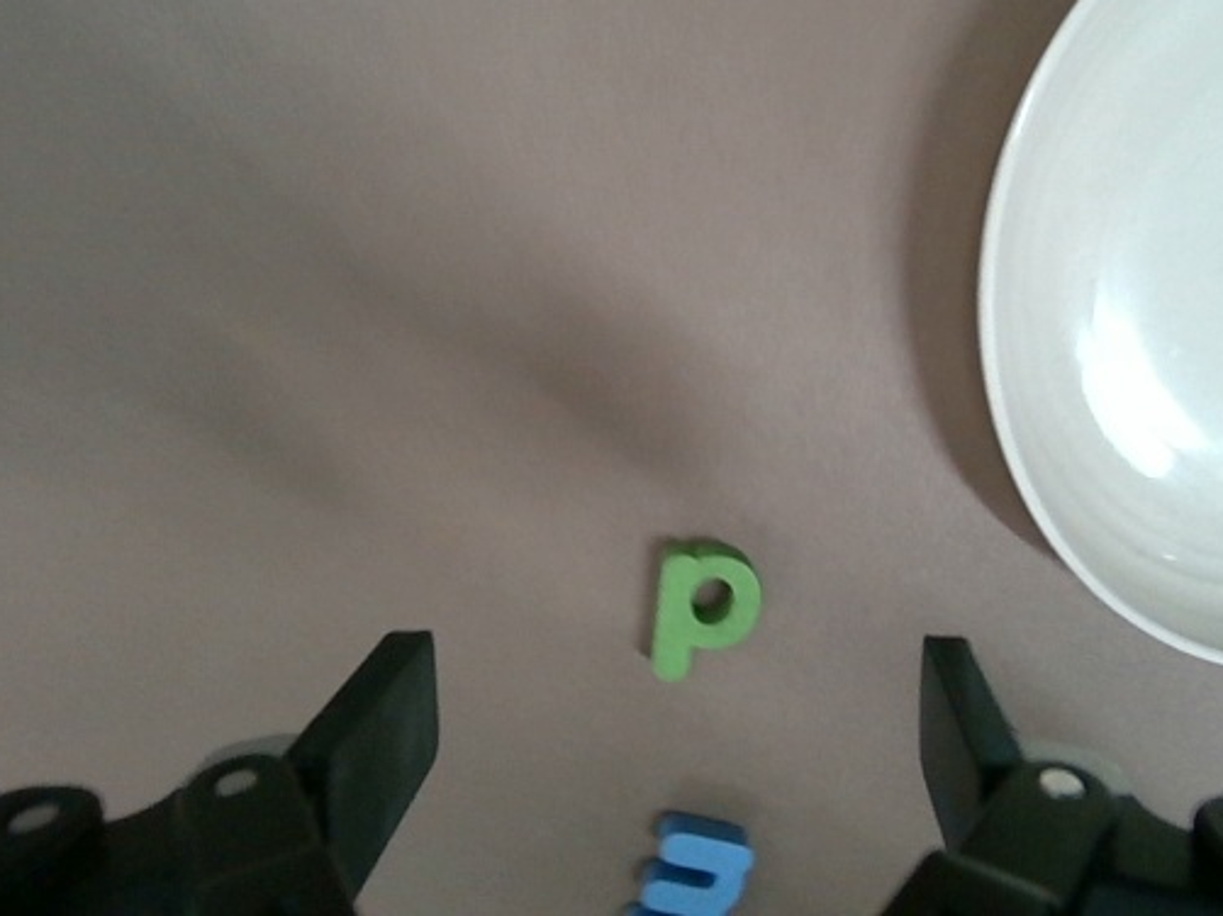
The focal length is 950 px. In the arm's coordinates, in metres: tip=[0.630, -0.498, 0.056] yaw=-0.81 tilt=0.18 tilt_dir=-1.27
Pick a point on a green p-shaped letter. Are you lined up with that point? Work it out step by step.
Green p-shaped letter: pixel (693, 617)
Going straight down, the gripper lands at: (649, 560)
Offset right in the image ≈ 0.009 m
Offset up in the image ≈ -0.013 m
Image right, in the arm's axes = (cos(yaw), sin(yaw)) = (cos(-0.81), sin(-0.81)) = (0.689, -0.724)
Image up, in the arm's axes = (-sin(yaw), cos(yaw)) = (0.724, 0.689)
Move = offset right × image right + offset up × image up = 0.009 × (0.689, -0.724) + (-0.013) × (0.724, 0.689) = (-0.003, -0.015) m
Goal = tip + move = (0.630, -0.498) + (-0.003, -0.015) = (0.627, -0.513) m
Length of the move = √((-0.003)² + (-0.015)²) = 0.015 m
Lined up (within 0.02 m)? 0.015 < 0.02, so yes
